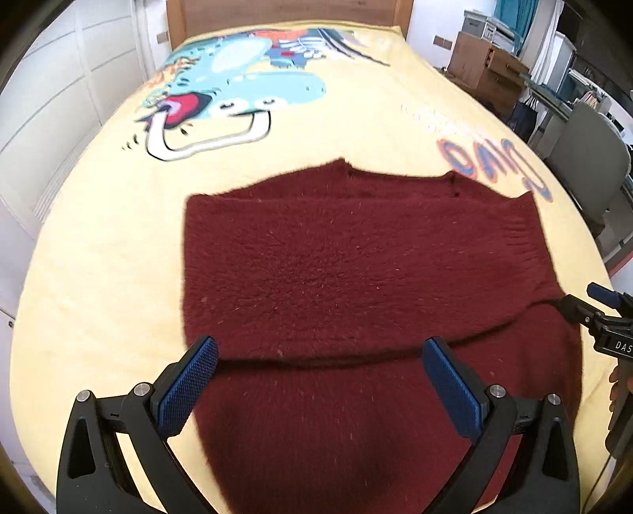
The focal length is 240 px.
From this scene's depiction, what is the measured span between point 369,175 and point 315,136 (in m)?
0.117

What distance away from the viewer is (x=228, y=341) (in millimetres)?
166

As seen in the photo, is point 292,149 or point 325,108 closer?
point 292,149

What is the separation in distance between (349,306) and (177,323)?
0.147 meters

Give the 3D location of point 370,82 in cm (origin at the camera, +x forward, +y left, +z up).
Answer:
(49.1, -13.4, 48.6)

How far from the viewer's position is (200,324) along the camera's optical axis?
16.9cm

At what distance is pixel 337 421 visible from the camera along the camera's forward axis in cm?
14.7

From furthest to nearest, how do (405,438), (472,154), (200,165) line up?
(472,154) > (200,165) > (405,438)

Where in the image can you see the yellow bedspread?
[99, 277]

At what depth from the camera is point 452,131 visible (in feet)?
1.242

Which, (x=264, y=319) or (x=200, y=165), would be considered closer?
(x=264, y=319)

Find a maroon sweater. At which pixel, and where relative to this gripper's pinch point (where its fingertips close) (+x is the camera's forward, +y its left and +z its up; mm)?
(356, 277), offset (70, -31, 26)

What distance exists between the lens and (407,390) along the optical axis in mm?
159

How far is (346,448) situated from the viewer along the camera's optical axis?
0.450 ft

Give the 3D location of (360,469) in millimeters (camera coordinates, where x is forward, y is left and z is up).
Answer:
(129, -29, -148)

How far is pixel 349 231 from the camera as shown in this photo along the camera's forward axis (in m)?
0.220

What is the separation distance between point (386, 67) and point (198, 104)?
2.255 feet

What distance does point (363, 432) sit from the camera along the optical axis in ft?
0.469

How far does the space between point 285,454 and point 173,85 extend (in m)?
0.868
